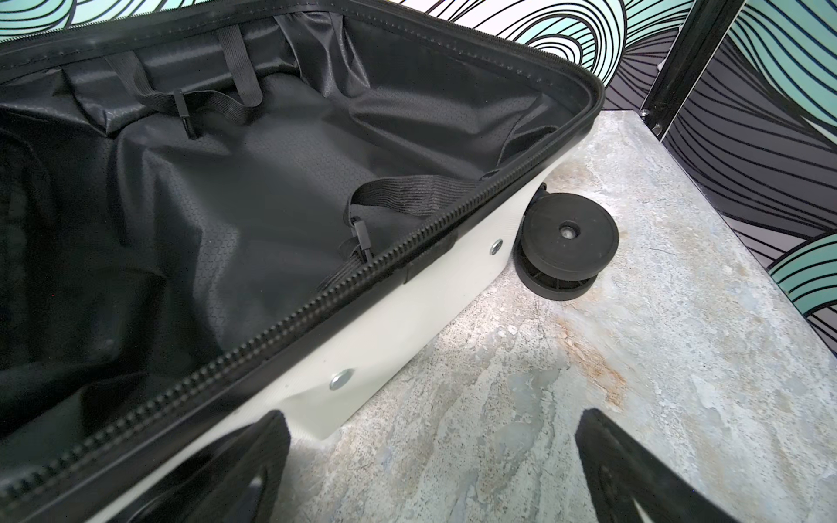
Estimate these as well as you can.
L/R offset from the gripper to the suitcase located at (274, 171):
5.3 inches left.
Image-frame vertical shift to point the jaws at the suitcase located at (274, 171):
Up.
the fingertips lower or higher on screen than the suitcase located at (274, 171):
Lower.
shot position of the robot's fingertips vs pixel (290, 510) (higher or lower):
Higher.
